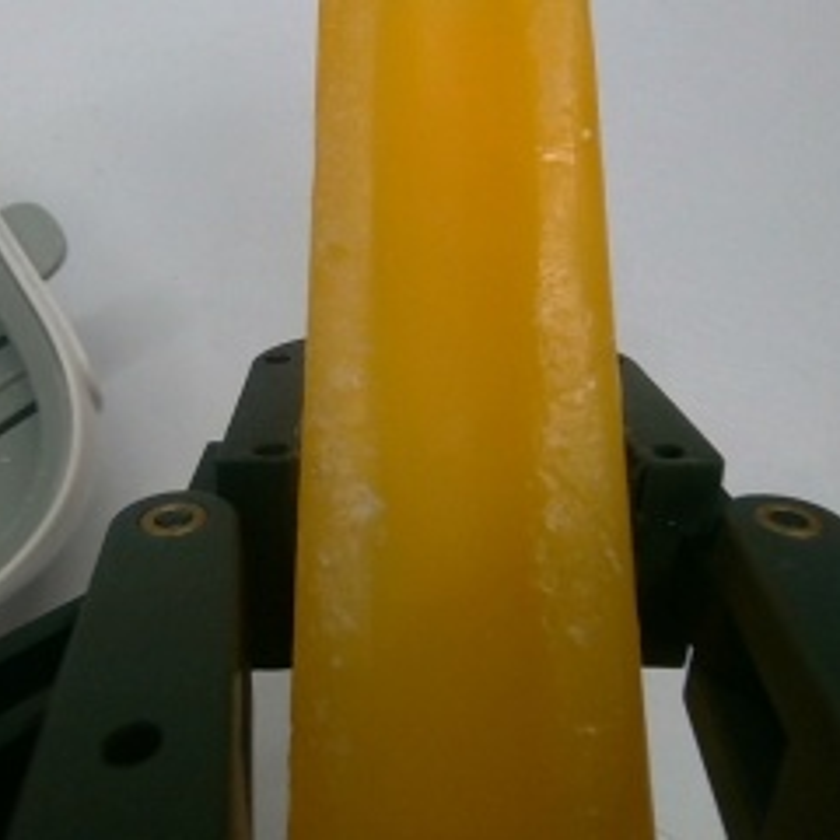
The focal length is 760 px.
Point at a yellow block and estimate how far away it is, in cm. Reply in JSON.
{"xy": [467, 740], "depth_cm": 6.6}
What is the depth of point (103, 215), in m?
0.216
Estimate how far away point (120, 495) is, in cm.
19.3
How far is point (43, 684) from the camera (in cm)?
7.2
